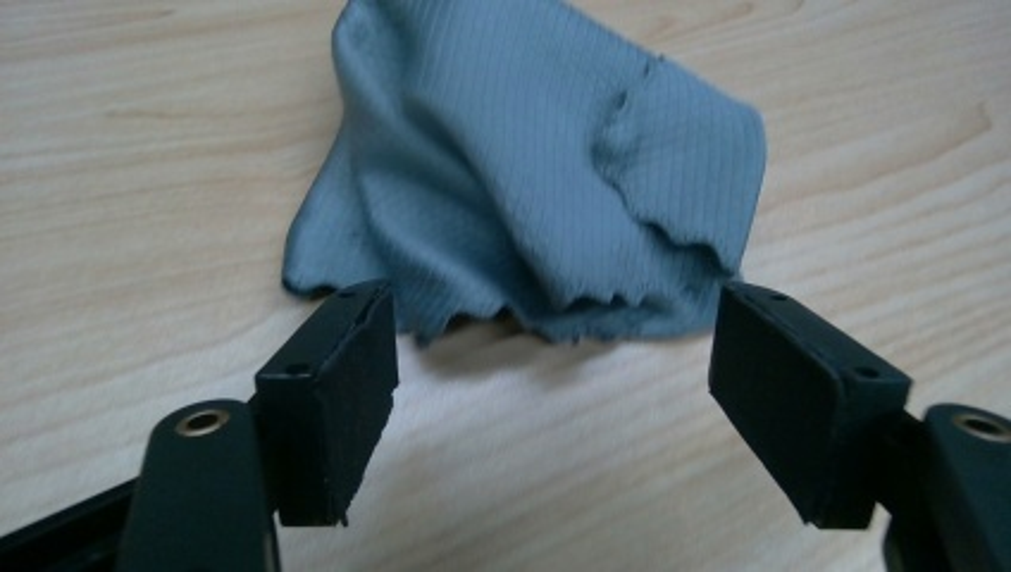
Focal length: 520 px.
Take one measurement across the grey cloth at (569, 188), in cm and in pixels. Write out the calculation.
Physical size ≈ 11.7 cm
Endpoints: (337, 136), (747, 228)
Size in the image = √((747 - 337)² + (228 - 136)²) = 420 px
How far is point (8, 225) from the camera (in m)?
0.143
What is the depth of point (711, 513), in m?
0.118
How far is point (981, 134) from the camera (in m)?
0.208
